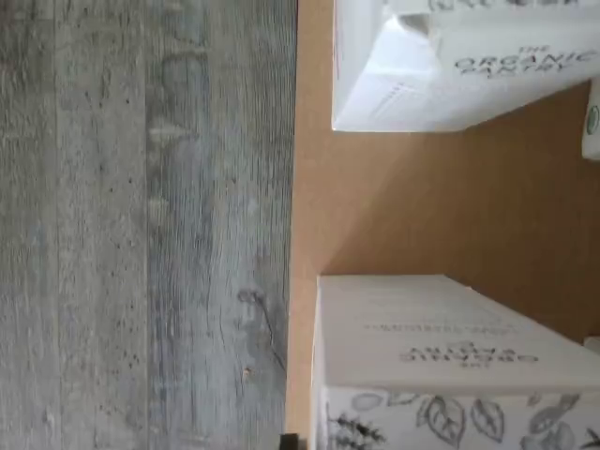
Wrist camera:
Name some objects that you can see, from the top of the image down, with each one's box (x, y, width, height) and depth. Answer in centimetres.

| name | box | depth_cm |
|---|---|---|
| brown cardboard sheet | [286, 0, 314, 436] | 29.0 |
| white box | [332, 0, 268, 131] | 13.3 |
| white box | [310, 276, 290, 174] | 12.3 |

